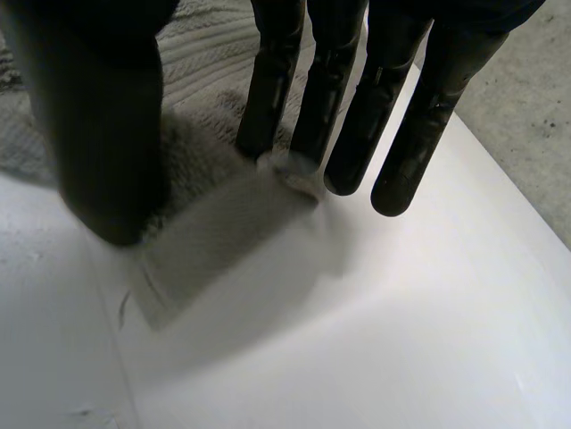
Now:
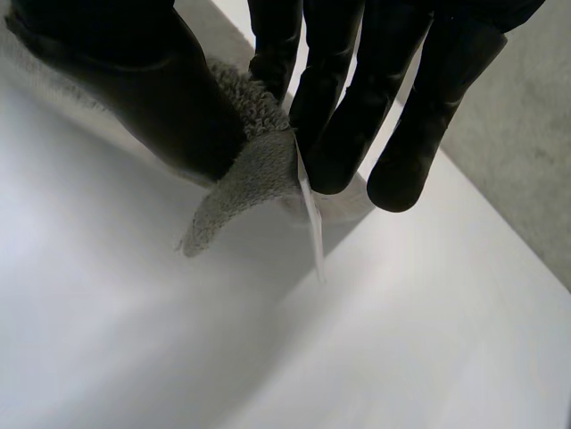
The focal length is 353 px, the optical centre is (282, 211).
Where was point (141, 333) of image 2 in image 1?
out of view
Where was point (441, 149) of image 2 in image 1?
[543, 220]
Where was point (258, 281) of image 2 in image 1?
out of view
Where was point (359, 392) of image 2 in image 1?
out of view
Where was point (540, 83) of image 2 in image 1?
out of view
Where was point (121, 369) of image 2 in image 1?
out of view
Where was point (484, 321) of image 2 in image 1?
out of view
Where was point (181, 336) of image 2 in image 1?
out of view
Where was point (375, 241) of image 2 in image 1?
[531, 367]
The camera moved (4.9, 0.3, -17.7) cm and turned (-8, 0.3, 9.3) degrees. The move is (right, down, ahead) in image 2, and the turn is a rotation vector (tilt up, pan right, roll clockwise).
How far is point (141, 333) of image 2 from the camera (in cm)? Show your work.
Match in image 1: out of view, so can't triangulate
Estimated depth ≈ 22.5 cm
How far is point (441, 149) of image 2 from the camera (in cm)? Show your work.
Match in image 1: (543, 220)
Lens distortion: small
Corrected for the turn = (543, 220) rotated by (8, -0.3, -9.3) degrees = (538, 128)
Shift in x = 538 − 441 = 97 px
Pixels from centre = 538 − 282 = 256 px
Depth = (focal length × move right − pixels from centre × move ahead) ÷ shift = (353 × 4.9 − 256 × (-17.7)) ÷ 97 = (1729.7 − (-4531.2)) ÷ 97 = 6260.9 ÷ 97 = 64.5 cm
